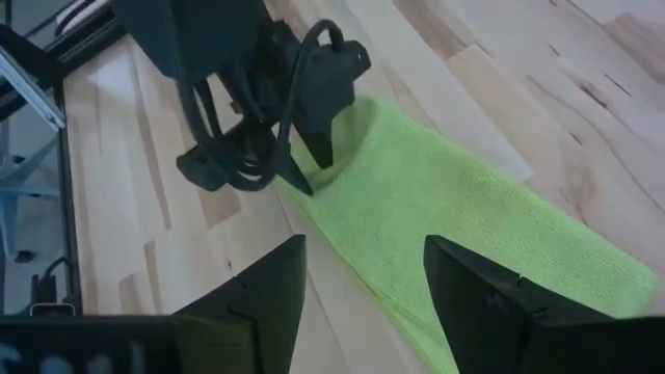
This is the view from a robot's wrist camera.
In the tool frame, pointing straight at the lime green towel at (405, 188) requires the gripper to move down.
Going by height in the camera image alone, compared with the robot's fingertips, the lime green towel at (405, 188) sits higher.
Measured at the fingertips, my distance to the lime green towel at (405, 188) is 219 millimeters.
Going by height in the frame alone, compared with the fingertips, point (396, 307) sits lower.
